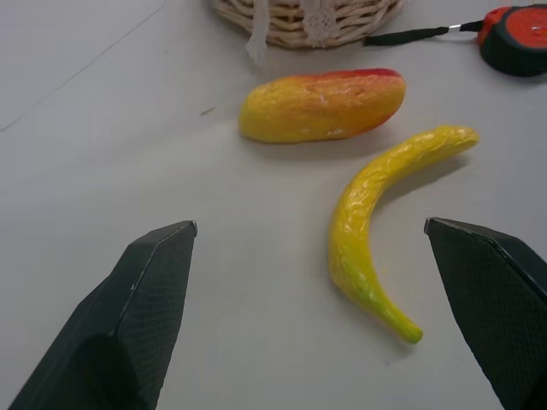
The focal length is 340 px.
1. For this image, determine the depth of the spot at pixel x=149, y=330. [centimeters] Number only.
6.5
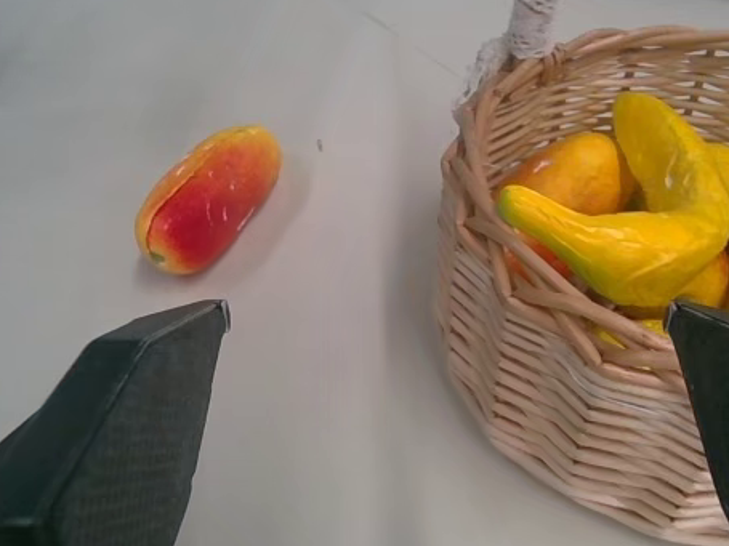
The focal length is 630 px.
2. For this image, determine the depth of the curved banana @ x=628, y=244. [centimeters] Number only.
20.6
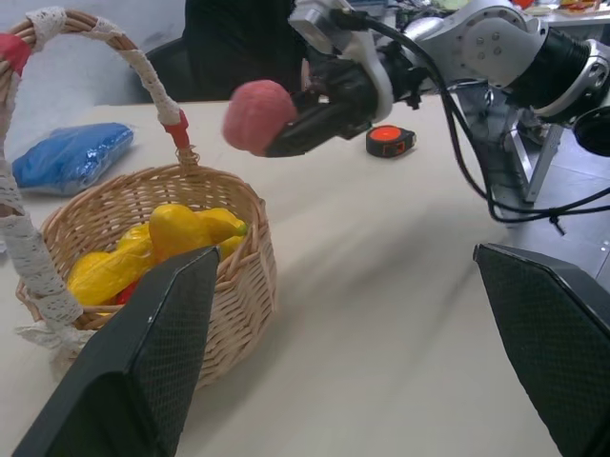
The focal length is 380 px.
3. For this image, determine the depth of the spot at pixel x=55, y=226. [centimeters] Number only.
30.0
